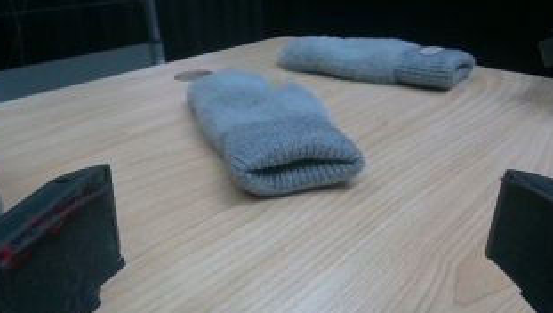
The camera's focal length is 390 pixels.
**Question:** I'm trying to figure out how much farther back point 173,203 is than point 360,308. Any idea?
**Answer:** 3in

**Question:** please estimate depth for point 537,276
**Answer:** 3in

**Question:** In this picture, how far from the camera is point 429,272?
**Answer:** 7in

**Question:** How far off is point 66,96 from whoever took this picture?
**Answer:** 17in

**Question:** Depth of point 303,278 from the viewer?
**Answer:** 7in

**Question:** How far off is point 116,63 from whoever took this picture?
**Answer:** 50in

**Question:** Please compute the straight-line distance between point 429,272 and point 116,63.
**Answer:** 52in

